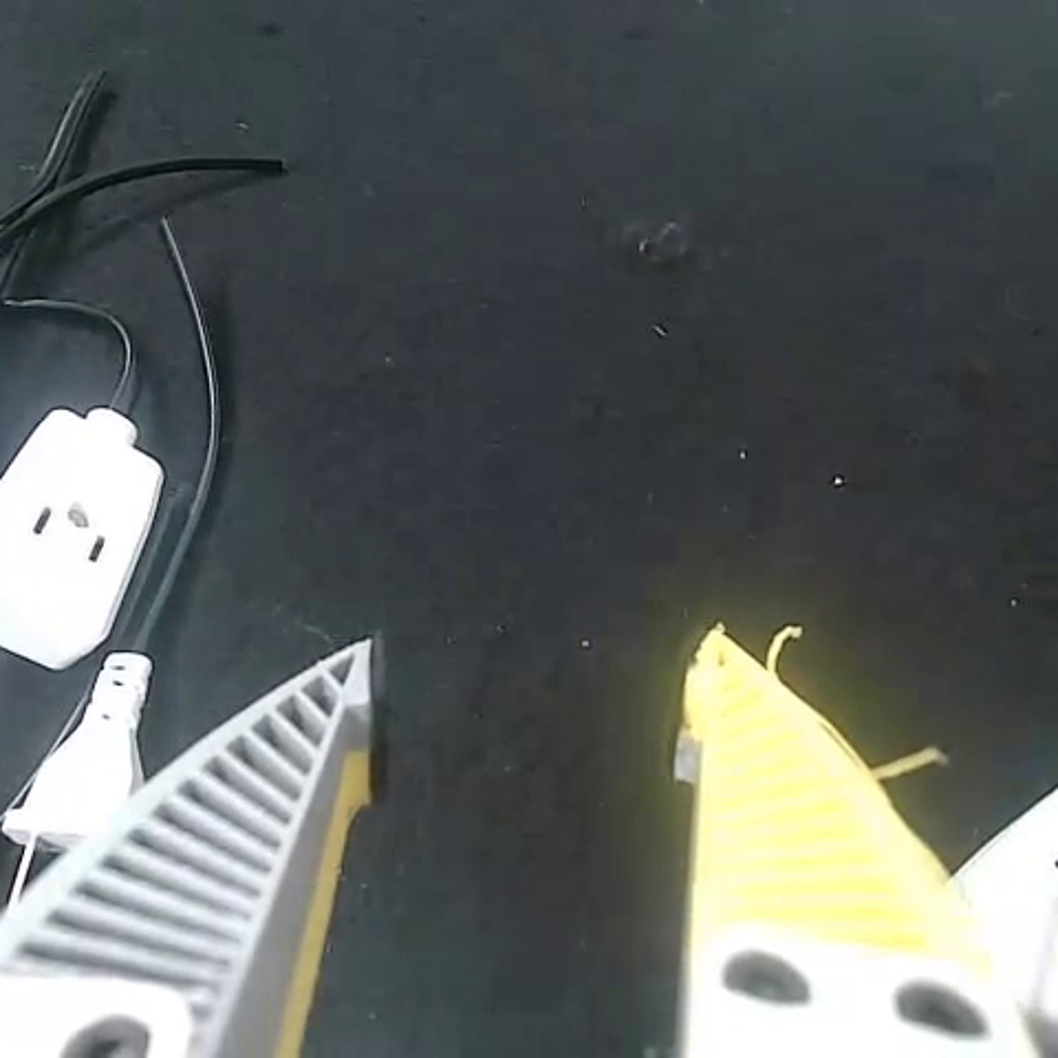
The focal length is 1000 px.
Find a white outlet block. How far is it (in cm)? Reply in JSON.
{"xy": [47, 538], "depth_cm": 20.2}
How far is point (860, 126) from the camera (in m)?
0.336
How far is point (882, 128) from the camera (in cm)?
33.5
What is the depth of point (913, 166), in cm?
32.3
